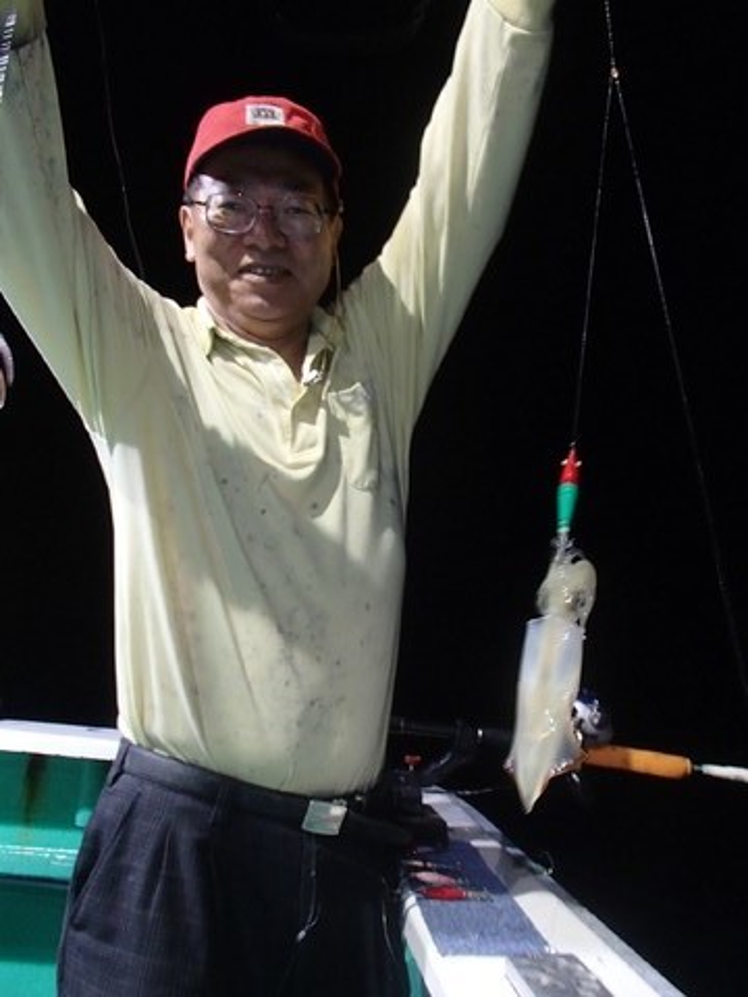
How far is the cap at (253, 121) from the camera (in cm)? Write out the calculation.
Edges: (185, 163), (338, 158)
Real size ≈ 17.5 cm
Size in the image = √((338 - 185)² + (163 - 158)²) = 153 px
Focal length ≈ 810 px
Distance = focal length · real size / size in the image = 810 · 17.5 / 153 = 92.6 cm
